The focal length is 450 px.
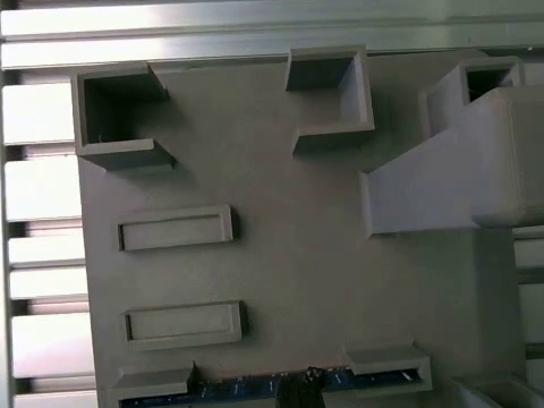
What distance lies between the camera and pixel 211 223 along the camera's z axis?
0.701ft

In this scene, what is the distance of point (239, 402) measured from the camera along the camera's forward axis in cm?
21.4

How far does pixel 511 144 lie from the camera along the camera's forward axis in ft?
0.294

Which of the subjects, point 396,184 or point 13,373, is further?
point 13,373

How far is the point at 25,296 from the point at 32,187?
0.055m

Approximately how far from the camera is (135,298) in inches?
8.60

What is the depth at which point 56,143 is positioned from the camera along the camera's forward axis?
231mm

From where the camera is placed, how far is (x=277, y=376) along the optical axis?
20.9 cm

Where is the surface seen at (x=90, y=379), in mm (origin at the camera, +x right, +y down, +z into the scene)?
(-92, 89, 223)

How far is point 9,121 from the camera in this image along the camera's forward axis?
9.06 inches

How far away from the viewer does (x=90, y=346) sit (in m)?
0.223

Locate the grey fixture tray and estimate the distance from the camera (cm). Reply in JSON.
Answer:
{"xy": [306, 261], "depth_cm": 22.3}

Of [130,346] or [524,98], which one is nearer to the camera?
[524,98]

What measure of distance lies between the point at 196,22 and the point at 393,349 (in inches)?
7.64

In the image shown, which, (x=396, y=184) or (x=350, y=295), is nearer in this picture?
(x=396, y=184)

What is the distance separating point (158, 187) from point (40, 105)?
0.076m

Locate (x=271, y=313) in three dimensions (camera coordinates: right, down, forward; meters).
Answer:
(0.000, 0.054, 0.221)

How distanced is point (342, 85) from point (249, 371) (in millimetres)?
146
